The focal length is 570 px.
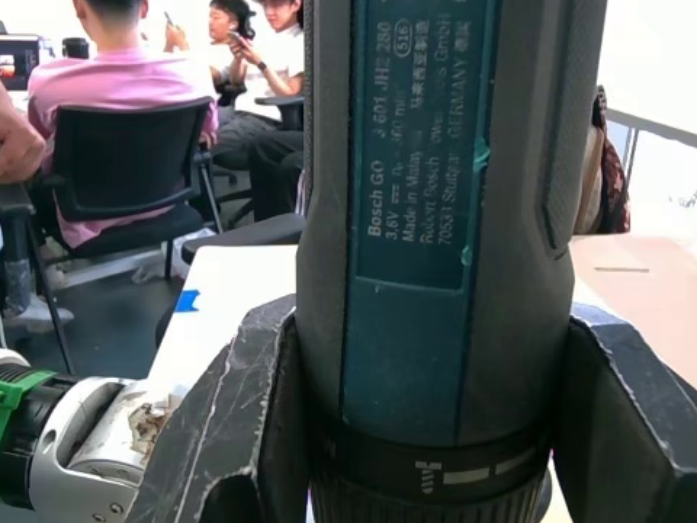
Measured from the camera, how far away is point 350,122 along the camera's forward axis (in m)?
0.062

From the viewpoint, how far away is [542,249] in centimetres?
6.4

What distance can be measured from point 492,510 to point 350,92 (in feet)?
0.187

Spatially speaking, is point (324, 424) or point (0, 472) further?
point (0, 472)

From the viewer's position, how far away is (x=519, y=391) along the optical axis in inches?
2.77

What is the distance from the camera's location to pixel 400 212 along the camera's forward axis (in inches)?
2.43

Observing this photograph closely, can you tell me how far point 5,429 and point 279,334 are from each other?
21.5 centimetres

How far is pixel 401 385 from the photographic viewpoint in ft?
0.225

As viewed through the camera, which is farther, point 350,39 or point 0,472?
point 0,472

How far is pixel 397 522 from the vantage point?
7.6 cm

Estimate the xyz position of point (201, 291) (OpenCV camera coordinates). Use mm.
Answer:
(-143, 29, 562)

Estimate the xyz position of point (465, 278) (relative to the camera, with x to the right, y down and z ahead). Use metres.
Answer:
(0.013, 0.002, 0.062)

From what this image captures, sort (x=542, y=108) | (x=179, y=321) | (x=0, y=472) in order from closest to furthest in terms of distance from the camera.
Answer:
(x=542, y=108) → (x=0, y=472) → (x=179, y=321)

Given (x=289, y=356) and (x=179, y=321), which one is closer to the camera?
(x=289, y=356)

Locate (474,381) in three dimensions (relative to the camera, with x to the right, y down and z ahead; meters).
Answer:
(0.015, 0.014, 0.067)

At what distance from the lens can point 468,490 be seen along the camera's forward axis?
73 mm

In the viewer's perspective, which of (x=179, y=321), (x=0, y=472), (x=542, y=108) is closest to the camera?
(x=542, y=108)

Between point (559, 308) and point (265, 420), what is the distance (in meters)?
0.038

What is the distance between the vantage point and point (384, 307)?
0.217 ft

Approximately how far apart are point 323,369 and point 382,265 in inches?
0.69

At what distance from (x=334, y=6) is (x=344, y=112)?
1.1 centimetres

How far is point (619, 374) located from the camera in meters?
0.065

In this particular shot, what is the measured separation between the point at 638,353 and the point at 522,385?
0.049 ft
